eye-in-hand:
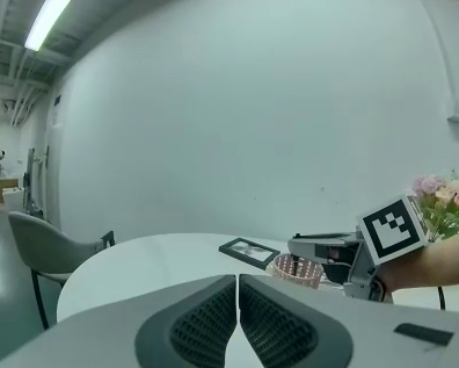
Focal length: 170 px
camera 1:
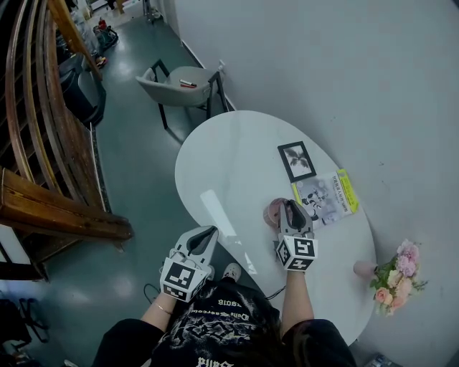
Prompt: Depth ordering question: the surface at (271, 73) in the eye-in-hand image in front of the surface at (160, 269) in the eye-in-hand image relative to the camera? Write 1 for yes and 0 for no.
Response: 0

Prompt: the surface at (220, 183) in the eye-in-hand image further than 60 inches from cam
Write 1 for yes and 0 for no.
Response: 0

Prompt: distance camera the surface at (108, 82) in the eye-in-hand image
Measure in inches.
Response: The picture puts the surface at (108, 82) in the eye-in-hand image at a depth of 47.4 inches.

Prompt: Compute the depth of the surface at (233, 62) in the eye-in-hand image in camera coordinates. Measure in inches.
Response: Relative to the camera, the surface at (233, 62) in the eye-in-hand image sits at a depth of 28.8 inches.

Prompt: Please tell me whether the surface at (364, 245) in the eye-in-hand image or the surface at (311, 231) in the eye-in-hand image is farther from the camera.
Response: Ranking the surface at (364, 245) in the eye-in-hand image and the surface at (311, 231) in the eye-in-hand image by depth, the farther comes out as the surface at (311, 231) in the eye-in-hand image.

